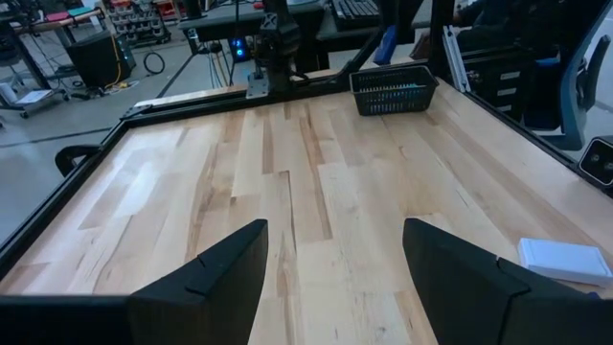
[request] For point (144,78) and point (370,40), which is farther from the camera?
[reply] Point (144,78).
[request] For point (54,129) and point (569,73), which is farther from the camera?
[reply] Point (54,129).
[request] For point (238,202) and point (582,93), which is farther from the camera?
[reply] Point (582,93).
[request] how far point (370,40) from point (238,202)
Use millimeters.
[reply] Approximately 461 mm.
